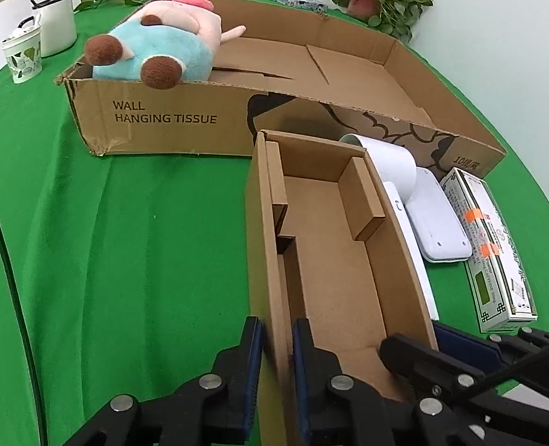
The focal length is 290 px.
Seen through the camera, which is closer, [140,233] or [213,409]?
[213,409]

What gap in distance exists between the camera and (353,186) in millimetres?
181

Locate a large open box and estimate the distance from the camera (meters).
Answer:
(164, 122), 0.193 meters

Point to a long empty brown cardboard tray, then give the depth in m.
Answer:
[323, 253], 0.167 m

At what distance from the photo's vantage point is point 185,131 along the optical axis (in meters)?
0.204

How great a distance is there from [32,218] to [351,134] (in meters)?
0.251

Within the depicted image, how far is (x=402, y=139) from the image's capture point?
23.6cm

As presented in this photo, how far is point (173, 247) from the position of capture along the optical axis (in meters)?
0.178

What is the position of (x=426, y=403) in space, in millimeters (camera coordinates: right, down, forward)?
(43, 49, 60)

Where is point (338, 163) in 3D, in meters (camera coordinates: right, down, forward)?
(0.043, -0.041, 0.191)

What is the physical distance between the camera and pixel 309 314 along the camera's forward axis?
14.2 cm

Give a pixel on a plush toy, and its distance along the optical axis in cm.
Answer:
[154, 46], 16.1 cm

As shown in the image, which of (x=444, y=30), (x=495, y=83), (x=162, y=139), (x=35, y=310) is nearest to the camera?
(x=35, y=310)

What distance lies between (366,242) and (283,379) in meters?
0.106

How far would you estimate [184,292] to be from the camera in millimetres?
162

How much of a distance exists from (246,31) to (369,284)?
46.9 centimetres

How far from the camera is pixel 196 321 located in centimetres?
15.4

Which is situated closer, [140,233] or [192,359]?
[192,359]

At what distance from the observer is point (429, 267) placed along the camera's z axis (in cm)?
22.0

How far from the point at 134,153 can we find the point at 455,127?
405 millimetres
